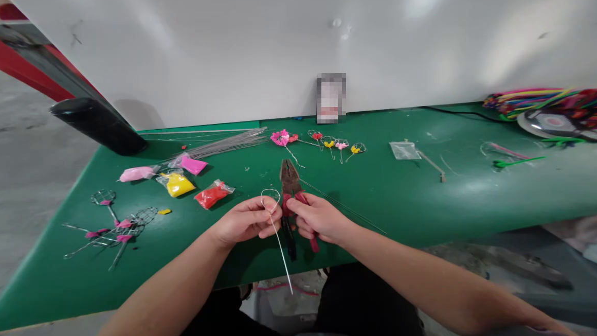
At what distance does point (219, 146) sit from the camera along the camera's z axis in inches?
17.42

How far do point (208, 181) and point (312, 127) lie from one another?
38.7cm

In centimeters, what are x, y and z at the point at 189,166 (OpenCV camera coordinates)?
(-26.3, -0.6, 35.5)

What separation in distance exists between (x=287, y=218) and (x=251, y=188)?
14.9cm

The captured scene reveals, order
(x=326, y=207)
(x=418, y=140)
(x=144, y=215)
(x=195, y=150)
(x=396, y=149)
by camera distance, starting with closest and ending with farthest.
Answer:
(x=326, y=207)
(x=144, y=215)
(x=195, y=150)
(x=396, y=149)
(x=418, y=140)

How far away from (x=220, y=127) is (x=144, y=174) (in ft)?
0.929

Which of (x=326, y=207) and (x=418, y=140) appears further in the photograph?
(x=418, y=140)

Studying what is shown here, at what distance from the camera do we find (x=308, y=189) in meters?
0.380

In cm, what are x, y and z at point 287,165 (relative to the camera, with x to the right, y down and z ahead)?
(-1.9, -0.6, 26.0)

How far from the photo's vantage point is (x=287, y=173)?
0.850 ft

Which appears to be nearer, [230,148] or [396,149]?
[230,148]

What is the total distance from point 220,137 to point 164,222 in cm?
33.1

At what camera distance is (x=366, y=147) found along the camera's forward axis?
0.508 m

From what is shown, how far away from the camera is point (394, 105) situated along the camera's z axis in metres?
0.664

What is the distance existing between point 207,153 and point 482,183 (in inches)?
28.34

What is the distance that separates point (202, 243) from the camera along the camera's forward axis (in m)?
0.209

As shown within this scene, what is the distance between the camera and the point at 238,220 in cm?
20.7

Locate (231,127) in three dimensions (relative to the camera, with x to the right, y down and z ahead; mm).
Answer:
(-220, -176, 506)

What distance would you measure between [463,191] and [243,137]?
23.66 inches

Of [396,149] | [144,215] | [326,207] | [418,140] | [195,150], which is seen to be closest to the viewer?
[326,207]

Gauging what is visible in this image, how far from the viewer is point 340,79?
480 millimetres

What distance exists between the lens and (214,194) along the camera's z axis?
31.6cm

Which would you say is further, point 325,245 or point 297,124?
point 297,124
